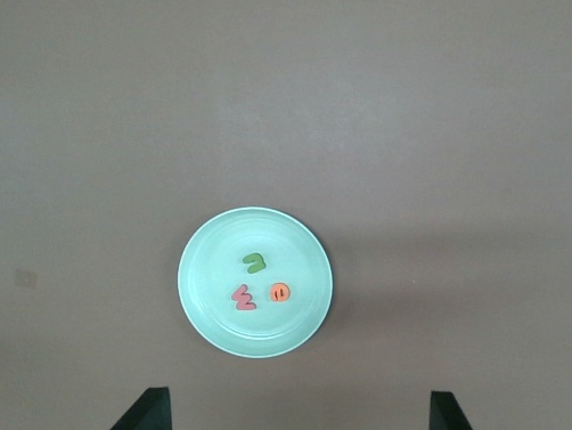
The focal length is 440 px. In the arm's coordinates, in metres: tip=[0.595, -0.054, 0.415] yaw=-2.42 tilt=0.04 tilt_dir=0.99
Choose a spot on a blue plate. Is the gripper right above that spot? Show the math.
Blue plate: pixel (255, 277)
Spot straight below the gripper: (333, 244)
Error right in the image ≈ -0.102 m
Error up in the image ≈ -0.043 m
Image right, in the arm's axes = (cos(yaw), sin(yaw)) = (cos(-2.42), sin(-2.42)) = (-0.751, -0.661)
Image up, in the arm's axes = (-sin(yaw), cos(yaw)) = (0.661, -0.751)
Move = error right × image right + error up × image up = -0.102 × (-0.751, -0.661) + (-0.043) × (0.661, -0.751) = (0.048, 0.100) m
Goal = tip + move = (0.595, -0.054) + (0.048, 0.100) = (0.643, 0.046) m
Length of the move = √(0.048² + 0.100²) = 0.111 m
Lined up (within 0.02 m)? 0.111 ≥ 0.02, so no
